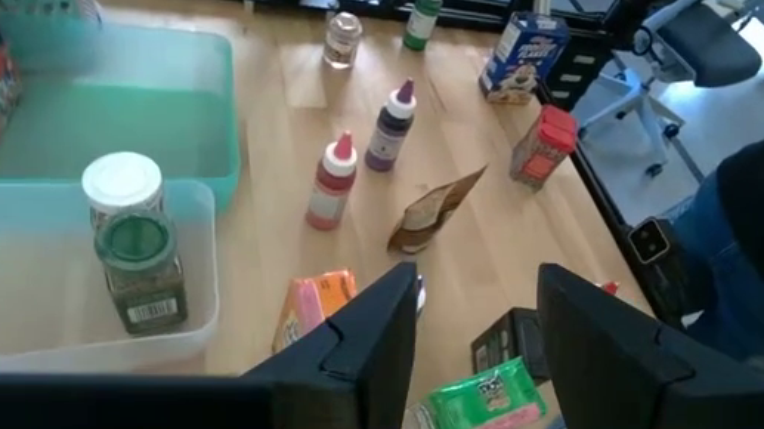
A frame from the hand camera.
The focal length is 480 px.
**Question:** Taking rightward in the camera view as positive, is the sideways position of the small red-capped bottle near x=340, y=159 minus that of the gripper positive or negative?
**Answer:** negative

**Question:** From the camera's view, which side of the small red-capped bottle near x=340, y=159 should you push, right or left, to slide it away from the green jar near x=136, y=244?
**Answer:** left

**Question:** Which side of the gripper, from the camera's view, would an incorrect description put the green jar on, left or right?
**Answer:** right

